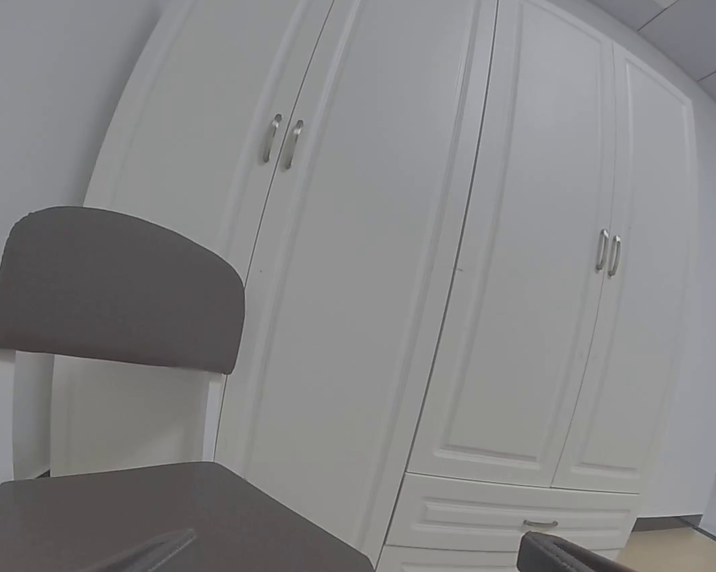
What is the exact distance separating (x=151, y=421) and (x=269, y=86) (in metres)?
0.731

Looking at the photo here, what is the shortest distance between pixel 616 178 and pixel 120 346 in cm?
114.0

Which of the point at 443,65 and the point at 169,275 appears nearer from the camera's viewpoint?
the point at 169,275

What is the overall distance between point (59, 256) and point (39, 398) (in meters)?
0.579

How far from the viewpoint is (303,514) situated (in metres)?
0.627

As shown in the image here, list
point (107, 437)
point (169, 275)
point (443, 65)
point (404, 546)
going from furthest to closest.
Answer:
point (443, 65), point (404, 546), point (107, 437), point (169, 275)

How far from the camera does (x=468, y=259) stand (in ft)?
2.382

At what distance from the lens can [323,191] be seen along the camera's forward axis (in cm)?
70.1

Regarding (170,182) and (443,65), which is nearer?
(170,182)

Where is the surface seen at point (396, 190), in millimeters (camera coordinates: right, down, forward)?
(77, -195, 720)

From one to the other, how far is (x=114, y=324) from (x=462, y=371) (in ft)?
2.074

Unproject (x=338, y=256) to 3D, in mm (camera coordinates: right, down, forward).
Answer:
(-38, -57, 691)

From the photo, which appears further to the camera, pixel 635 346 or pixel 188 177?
pixel 635 346

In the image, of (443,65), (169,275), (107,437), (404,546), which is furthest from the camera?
(443,65)

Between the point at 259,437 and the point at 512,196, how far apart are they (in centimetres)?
74.7

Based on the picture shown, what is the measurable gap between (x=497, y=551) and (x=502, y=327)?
55.8cm

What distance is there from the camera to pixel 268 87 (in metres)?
0.711

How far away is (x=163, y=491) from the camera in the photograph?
0.383 meters

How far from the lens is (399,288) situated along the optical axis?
70.1 centimetres

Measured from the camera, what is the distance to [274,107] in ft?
2.319

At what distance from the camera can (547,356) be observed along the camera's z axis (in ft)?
2.402

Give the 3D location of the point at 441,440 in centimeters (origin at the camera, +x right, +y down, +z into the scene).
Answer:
(17.9, 32.1, 68.1)

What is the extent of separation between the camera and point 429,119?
29.41 inches
